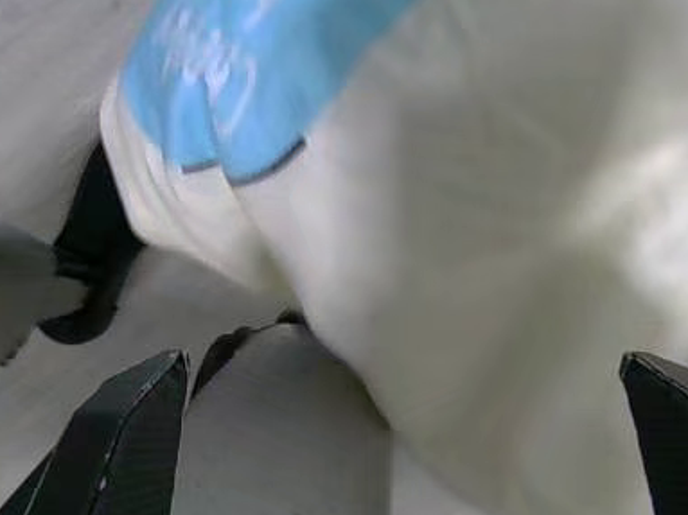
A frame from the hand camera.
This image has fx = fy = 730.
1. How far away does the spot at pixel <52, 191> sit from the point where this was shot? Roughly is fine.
58 cm
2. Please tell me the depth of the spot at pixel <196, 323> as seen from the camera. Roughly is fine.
59 cm
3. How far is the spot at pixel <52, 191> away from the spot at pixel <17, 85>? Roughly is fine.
9 cm
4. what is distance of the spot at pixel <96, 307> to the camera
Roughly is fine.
57 cm
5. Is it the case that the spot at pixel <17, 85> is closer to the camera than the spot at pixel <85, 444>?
no
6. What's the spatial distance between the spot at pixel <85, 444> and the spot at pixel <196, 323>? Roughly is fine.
52 cm
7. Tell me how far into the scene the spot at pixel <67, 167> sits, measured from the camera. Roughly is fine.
57 cm
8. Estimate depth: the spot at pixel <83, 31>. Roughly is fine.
56 cm
